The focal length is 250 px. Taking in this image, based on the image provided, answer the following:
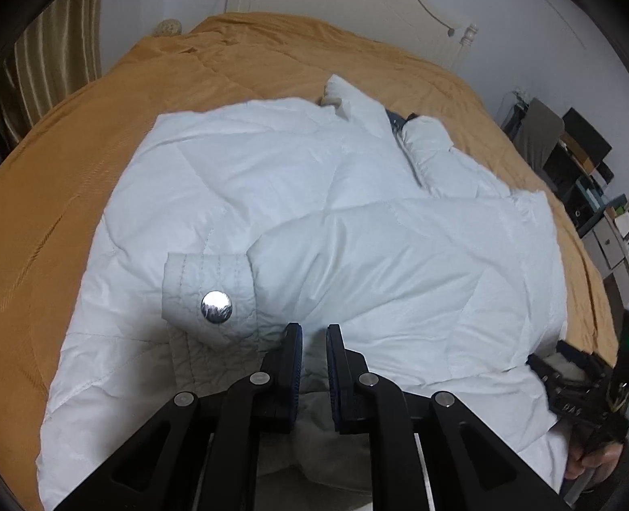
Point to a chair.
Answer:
(540,131)

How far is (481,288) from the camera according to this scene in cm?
16.3

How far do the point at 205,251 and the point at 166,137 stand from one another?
0.387ft

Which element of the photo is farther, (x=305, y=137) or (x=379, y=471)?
(x=305, y=137)

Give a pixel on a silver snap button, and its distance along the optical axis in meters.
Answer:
(216,306), 0.114 meters

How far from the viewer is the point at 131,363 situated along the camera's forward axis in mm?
95

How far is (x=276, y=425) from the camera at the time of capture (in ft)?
0.196

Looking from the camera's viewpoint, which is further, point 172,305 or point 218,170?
point 218,170

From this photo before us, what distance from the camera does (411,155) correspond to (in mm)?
265

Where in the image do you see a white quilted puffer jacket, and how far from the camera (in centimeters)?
[301,221], 15.6 centimeters

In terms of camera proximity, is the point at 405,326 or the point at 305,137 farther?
the point at 305,137

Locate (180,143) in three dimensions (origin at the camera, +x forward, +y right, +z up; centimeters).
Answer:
(16.0, -10.5, 8.9)

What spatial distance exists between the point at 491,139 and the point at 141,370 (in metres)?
0.906

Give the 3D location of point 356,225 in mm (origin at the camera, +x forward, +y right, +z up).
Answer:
(165, 28, 21)

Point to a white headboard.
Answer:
(398, 32)

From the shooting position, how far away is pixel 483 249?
18.6 cm

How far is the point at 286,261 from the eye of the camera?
0.135 metres

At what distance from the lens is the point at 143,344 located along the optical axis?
10.2 centimetres

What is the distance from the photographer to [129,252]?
4.55 inches

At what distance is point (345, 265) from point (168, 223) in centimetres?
10.9

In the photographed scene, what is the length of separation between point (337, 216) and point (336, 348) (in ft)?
0.311
